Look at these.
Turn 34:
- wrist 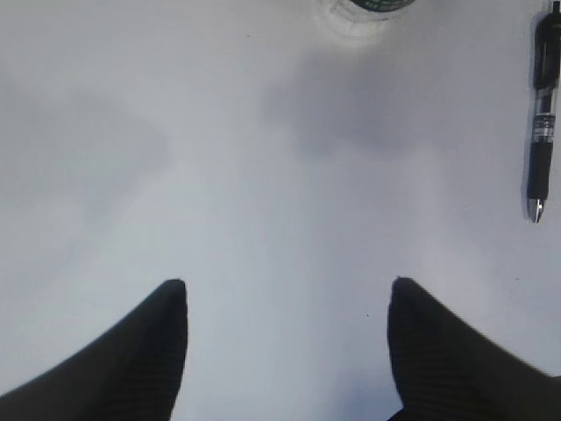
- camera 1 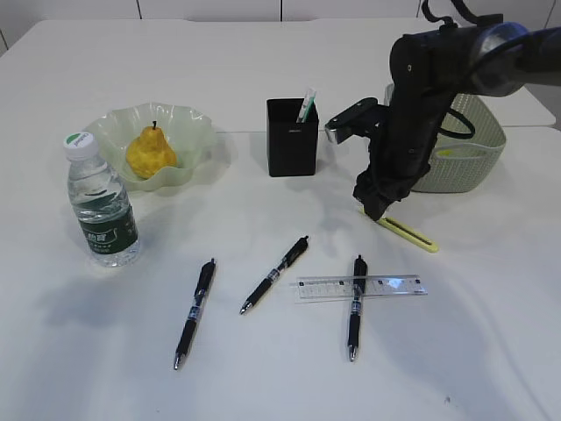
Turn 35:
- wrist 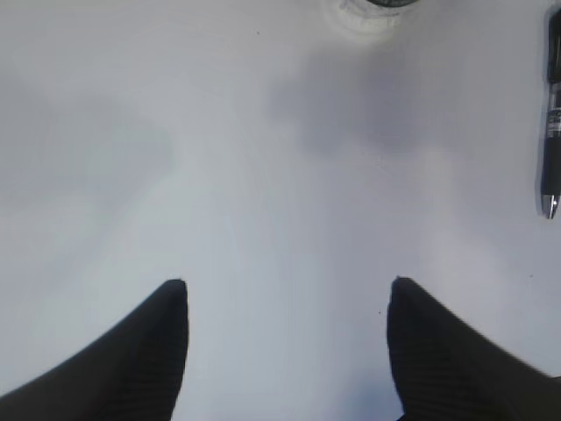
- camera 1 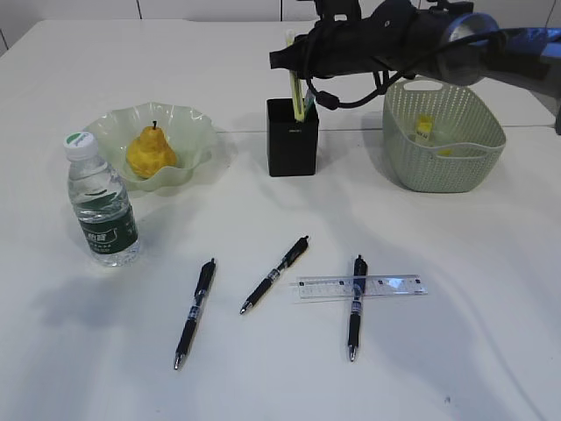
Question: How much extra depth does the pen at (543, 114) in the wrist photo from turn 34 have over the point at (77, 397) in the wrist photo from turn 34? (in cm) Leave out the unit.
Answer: 22.4

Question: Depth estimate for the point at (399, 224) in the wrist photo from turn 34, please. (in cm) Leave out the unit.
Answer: 29.0

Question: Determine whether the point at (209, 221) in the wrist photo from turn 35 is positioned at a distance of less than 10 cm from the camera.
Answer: No

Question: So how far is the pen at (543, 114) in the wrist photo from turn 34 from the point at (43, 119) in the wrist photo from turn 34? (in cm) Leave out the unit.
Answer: 32.1

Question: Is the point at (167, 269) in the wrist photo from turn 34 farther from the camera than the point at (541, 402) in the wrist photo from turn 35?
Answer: Yes

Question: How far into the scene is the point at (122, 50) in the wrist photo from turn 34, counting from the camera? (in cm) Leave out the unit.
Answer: 26.7

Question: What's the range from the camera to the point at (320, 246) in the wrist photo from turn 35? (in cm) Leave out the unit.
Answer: 28.4

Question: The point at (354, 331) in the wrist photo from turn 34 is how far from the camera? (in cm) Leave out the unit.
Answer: 29.0

